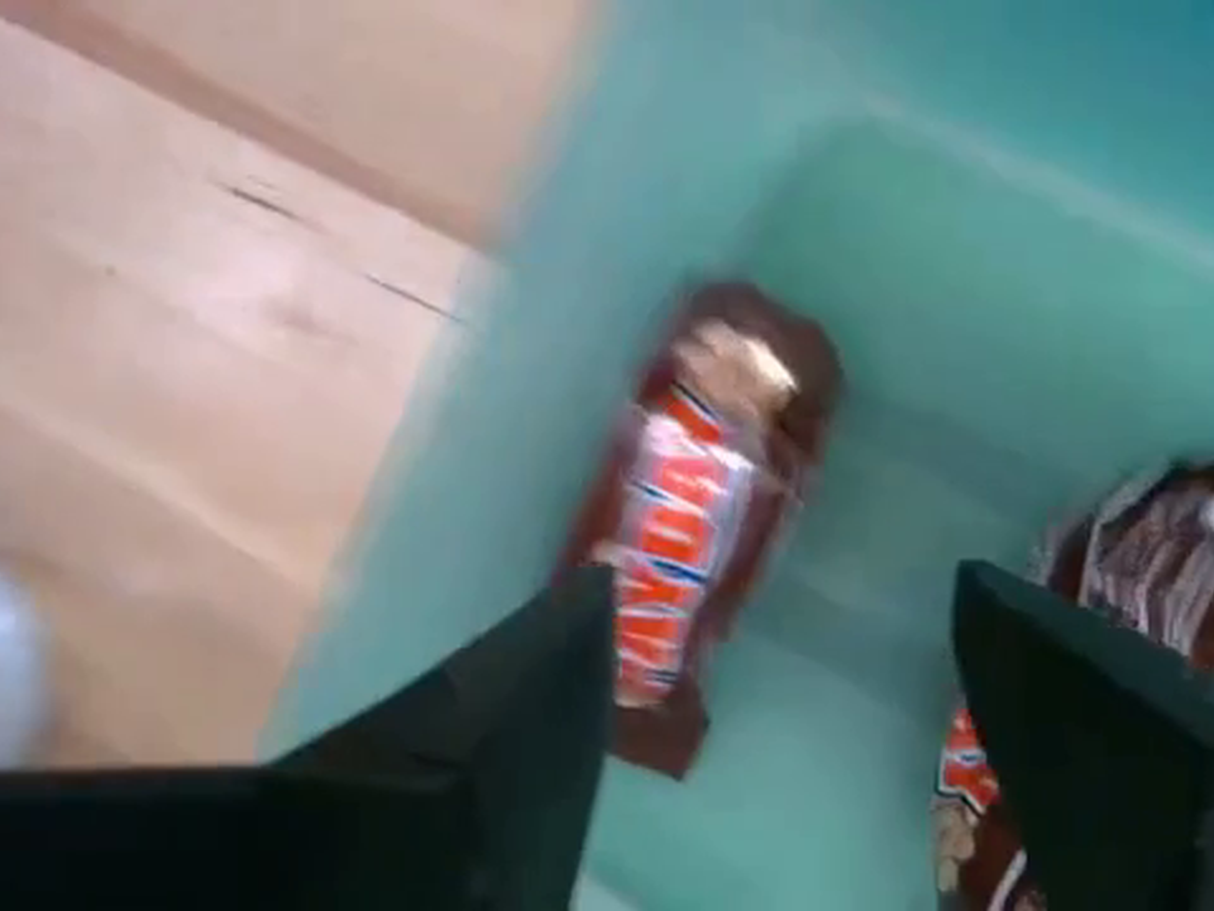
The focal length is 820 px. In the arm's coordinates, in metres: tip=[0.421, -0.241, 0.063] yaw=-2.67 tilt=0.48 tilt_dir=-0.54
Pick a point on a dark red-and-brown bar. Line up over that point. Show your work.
Dark red-and-brown bar: pixel (691, 520)
Going straight down, the gripper lands at: (851, 561)
Error right in the picture ≈ -0.024 m
Error up in the picture ≈ 0.009 m
Picture right, in the arm's axes = (cos(yaw), sin(yaw)) = (cos(-2.67), sin(-2.67)) = (-0.891, -0.454)
Picture up, in the arm's axes = (-sin(yaw), cos(yaw)) = (0.454, -0.891)
Move = error right × picture right + error up × picture up = -0.024 × (-0.891, -0.454) + 0.009 × (0.454, -0.891) = (0.025, 0.003) m
New position = tip + move = (0.421, -0.241) + (0.025, 0.003) = (0.446, -0.238) m
Length of the move = √(0.025² + 0.003²) = 0.025 m
Lined up before the move (within 0.02 m)? 0.025 ≥ 0.02, so no
